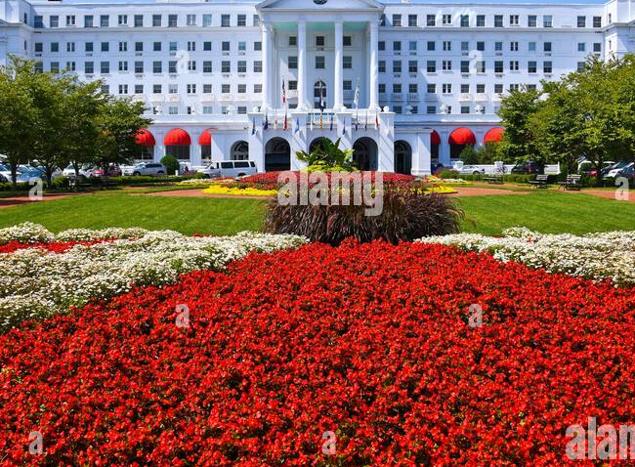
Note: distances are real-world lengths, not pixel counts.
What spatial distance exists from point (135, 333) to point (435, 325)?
10.4ft

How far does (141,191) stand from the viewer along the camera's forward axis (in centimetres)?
3983

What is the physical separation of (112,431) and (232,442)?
89 centimetres

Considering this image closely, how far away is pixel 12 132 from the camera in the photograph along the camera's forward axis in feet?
119

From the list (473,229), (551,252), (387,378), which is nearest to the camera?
(387,378)

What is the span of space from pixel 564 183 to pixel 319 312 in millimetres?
37080

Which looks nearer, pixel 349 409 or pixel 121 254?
pixel 349 409

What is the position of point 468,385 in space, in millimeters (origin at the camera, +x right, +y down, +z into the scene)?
(1244, 1252, 5654)

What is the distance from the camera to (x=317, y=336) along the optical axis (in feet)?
22.8

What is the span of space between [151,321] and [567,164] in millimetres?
43905

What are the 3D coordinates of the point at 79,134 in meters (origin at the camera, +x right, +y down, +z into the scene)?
(-14.60, -6.08, 42.67)

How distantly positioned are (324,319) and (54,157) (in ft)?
128

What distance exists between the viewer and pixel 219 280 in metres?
9.56

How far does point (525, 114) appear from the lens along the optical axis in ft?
176

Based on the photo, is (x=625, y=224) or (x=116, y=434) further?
(x=625, y=224)

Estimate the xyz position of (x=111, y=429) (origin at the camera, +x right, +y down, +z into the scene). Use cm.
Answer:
(-148, 141, 499)

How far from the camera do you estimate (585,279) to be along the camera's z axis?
32.4 ft

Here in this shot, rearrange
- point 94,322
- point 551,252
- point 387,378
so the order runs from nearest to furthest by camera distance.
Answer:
1. point 387,378
2. point 94,322
3. point 551,252

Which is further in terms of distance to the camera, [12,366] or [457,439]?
[12,366]

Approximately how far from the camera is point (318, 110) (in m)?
72.6

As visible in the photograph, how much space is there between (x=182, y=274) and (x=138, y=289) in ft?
3.42

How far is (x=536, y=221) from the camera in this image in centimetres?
2076

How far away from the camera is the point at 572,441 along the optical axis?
475 centimetres
